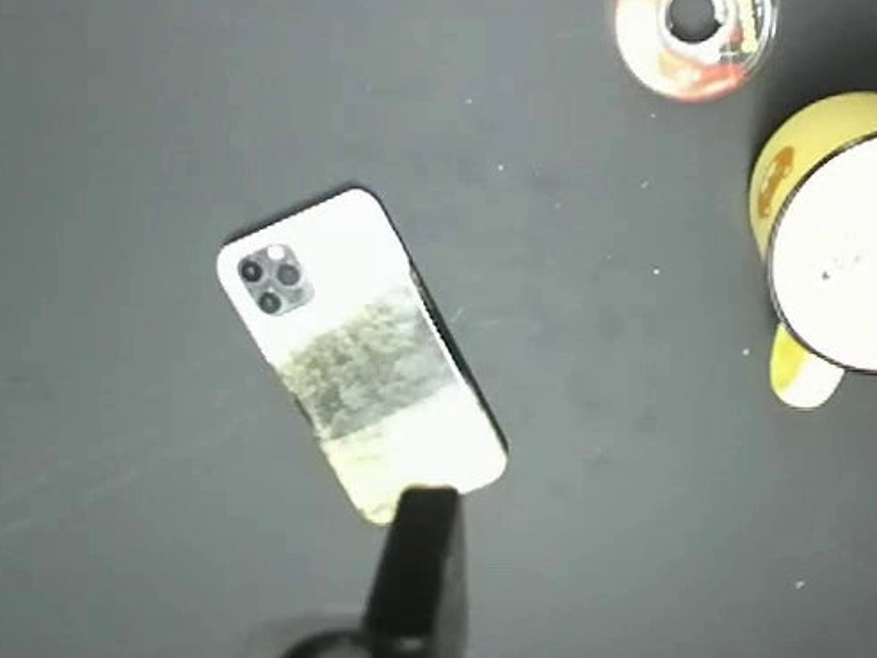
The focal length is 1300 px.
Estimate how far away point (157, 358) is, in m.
0.579
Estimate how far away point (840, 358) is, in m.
0.496
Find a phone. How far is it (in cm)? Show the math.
Pixel: (313, 274)
Opposite edges: (294, 396), (436, 322)
Size in the image = √((436 - 294)² + (396 - 322)²) = 160 px
Physical size ≈ 7.2 cm
Depth = focal length × physical size / size in the image = 1300 × 7.2 / 160 = 58.5 cm
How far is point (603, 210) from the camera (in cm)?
55.9
